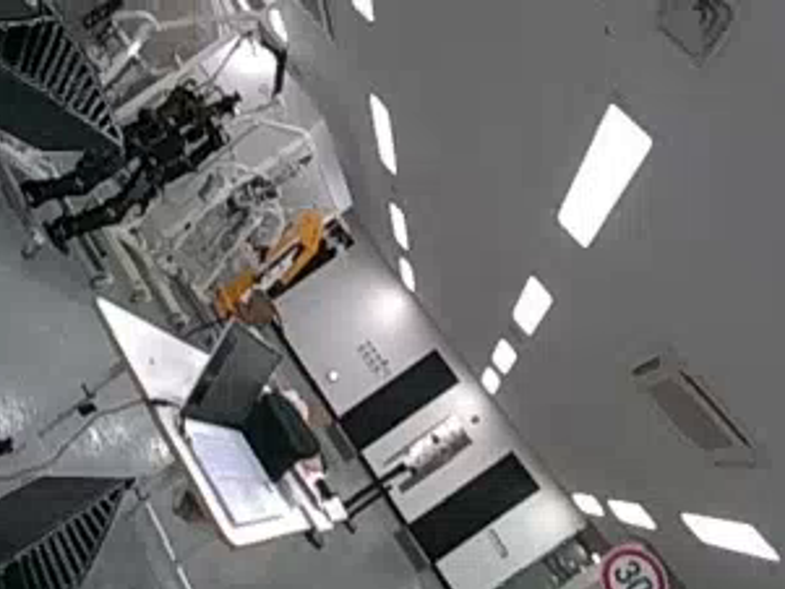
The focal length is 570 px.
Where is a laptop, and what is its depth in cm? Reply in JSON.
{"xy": [243, 360], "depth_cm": 130.4}
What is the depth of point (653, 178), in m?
2.778
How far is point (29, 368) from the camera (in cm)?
225.8
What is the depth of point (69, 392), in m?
2.425
